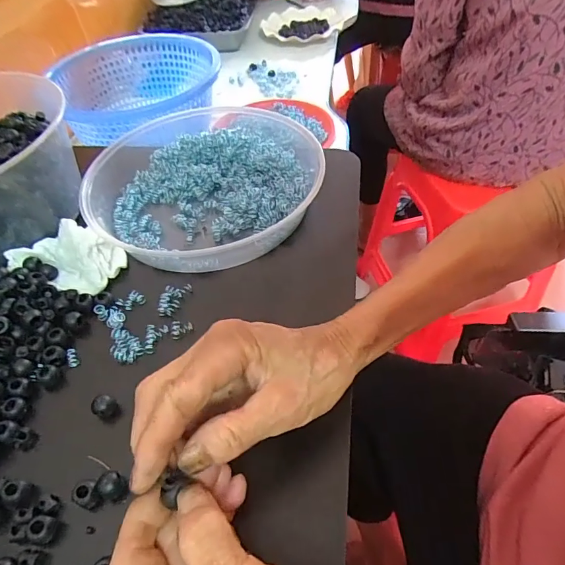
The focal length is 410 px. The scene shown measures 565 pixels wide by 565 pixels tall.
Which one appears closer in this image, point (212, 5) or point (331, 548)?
point (331, 548)

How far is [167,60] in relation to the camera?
30.00 inches

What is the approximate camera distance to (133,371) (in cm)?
30.7

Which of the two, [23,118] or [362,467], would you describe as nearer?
[23,118]

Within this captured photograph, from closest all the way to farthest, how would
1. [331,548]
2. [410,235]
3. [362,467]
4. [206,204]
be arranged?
[331,548], [206,204], [362,467], [410,235]

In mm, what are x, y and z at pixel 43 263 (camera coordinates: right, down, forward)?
(-210, -17, 362)

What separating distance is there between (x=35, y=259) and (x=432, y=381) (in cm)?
44.1

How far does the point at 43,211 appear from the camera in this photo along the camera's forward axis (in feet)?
1.247

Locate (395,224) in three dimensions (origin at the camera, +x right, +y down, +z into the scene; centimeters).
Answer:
(35.3, -18.0, 128.4)

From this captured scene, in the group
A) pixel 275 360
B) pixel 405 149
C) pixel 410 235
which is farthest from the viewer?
pixel 410 235

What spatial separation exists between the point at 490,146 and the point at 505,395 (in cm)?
47.4

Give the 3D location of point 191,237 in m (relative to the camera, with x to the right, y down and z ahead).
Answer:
(-0.087, -0.043, 0.392)

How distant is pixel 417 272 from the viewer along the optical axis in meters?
0.280

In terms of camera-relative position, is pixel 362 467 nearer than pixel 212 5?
Yes

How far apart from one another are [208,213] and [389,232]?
3.236 feet

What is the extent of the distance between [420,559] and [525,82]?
0.664 metres

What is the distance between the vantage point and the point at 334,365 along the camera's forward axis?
22.6 centimetres

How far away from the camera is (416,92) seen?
0.812 meters

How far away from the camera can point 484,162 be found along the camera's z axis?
77.6 centimetres

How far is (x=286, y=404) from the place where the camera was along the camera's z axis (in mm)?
206

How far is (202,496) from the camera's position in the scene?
0.194 m

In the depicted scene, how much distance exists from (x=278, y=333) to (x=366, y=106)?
3.751 feet

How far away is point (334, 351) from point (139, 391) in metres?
0.109
